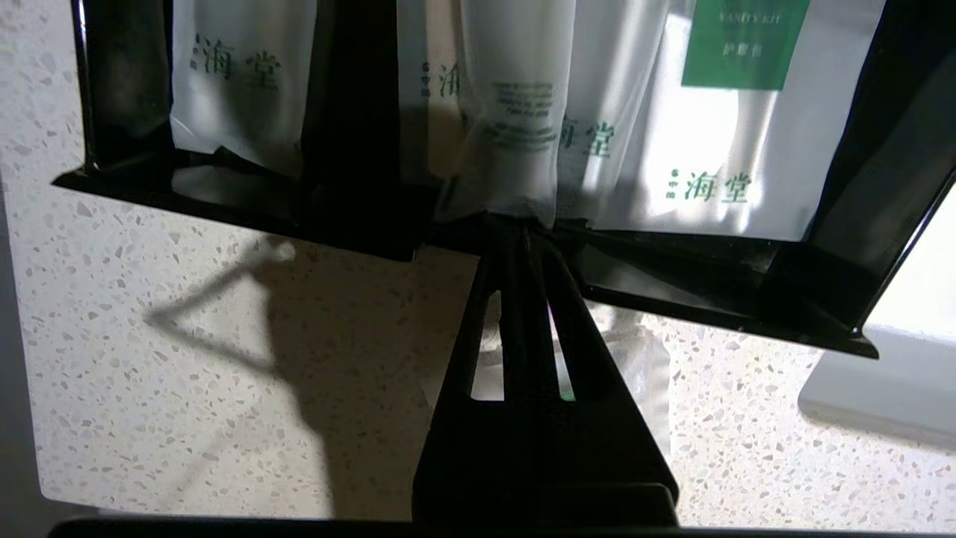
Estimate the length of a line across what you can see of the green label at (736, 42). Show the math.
True span ≈ 2.9 cm
Edges: (689, 40), (795, 45)
Span in the image = √((795 - 689)² + (45 - 40)²) = 106 px
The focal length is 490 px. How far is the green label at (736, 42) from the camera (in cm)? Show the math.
Depth = focal length · true span / span in the image = 490 · 2.9 / 106 = 13.4 cm
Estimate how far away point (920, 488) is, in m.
0.227
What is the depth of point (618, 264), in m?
0.145
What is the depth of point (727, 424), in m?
0.211
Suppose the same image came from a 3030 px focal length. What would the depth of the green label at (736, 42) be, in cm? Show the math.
Depth = focal length · true span / span in the image = 3030 · 2.9 / 106 = 82.9 cm
